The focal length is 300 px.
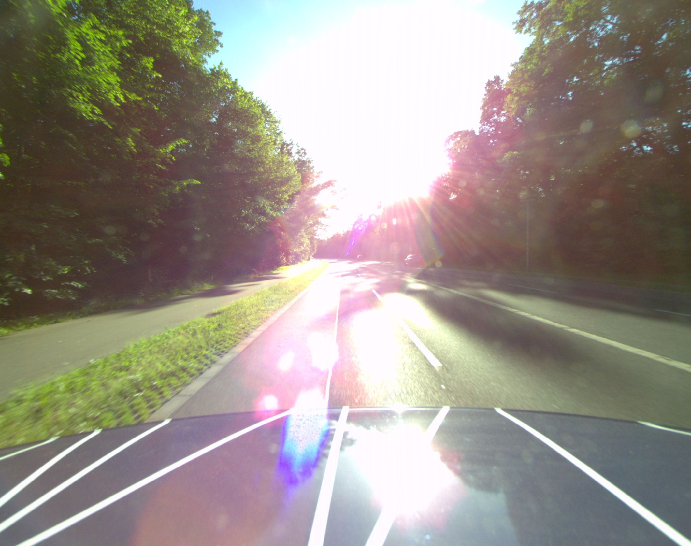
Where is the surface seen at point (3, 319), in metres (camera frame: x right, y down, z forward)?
(-8.70, 1.17, 7.65)

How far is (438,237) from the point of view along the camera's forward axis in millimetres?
59752

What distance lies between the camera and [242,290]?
15.1 m

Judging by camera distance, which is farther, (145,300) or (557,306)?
(145,300)

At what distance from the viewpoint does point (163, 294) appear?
1274cm

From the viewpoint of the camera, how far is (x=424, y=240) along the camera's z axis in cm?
5233

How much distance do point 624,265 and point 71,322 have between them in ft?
80.3

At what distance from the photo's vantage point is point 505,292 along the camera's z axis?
1142 centimetres

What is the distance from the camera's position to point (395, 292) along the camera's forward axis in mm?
13060

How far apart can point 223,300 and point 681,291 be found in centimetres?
1672

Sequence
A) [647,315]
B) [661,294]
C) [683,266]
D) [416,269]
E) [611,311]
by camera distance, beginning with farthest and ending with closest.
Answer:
[416,269], [683,266], [661,294], [611,311], [647,315]

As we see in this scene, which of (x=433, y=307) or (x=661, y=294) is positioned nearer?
(x=433, y=307)

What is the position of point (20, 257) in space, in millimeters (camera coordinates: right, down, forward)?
(-6986, -342, 6376)

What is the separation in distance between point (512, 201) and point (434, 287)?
2524 cm

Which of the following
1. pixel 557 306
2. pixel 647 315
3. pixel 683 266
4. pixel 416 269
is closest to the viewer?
pixel 647 315

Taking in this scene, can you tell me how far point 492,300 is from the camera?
32.3ft

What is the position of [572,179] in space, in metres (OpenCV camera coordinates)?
(16.89, -7.02, 21.70)

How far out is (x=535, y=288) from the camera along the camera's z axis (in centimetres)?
1236

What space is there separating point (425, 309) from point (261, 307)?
528cm

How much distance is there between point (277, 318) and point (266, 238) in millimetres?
19834

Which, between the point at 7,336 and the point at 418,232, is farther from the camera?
the point at 418,232

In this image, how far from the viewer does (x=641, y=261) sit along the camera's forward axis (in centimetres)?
1625

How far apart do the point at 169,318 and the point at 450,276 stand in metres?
16.7
